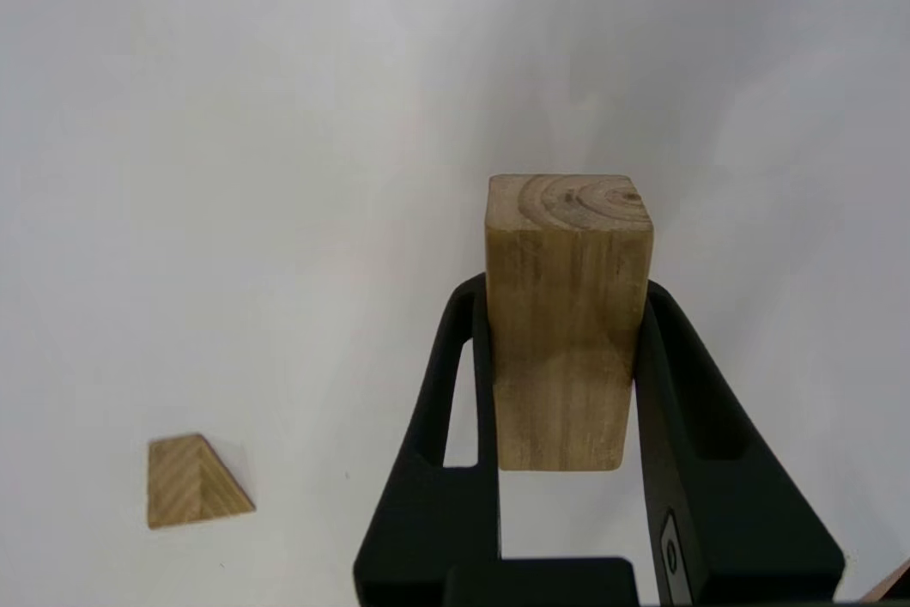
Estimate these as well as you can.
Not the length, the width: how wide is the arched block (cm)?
2.7
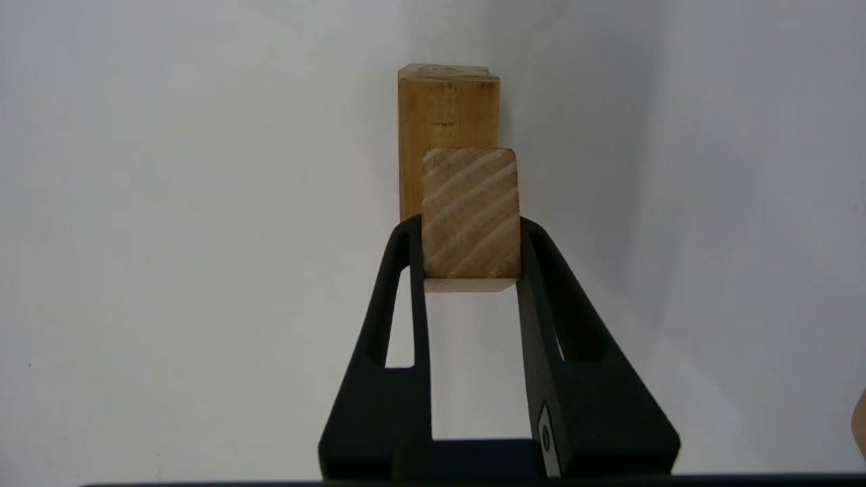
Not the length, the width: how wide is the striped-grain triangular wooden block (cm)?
2.4
